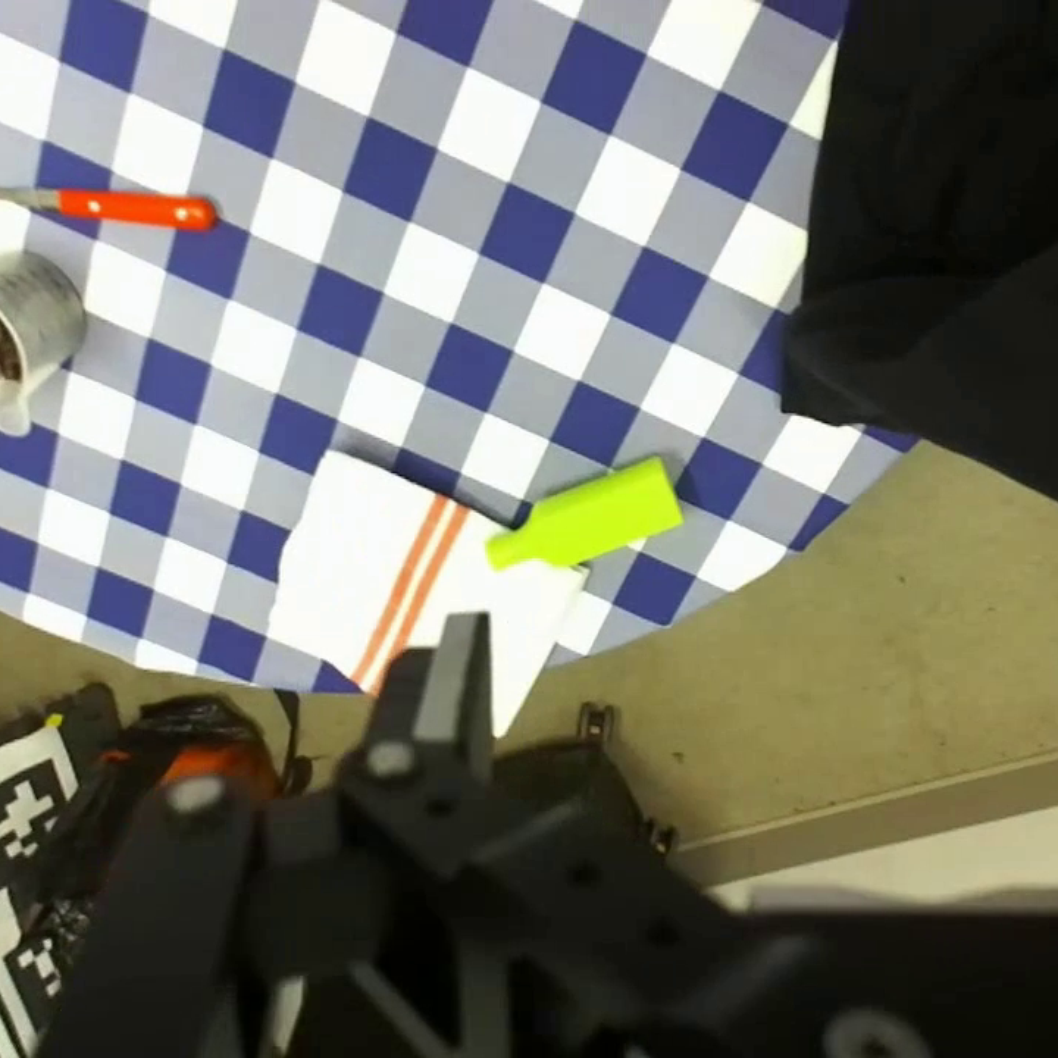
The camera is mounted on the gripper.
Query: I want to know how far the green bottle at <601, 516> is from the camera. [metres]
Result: 0.632 m.
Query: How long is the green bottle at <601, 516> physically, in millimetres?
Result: I'd put the green bottle at <601, 516> at 120 mm.
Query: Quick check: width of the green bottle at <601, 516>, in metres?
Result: Somewhere near 0.043 m.
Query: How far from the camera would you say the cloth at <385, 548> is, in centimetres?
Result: Roughly 66.8 cm from the viewpoint.
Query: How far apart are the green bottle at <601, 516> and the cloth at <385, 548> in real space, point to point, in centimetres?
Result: The distance is about 13.9 cm.
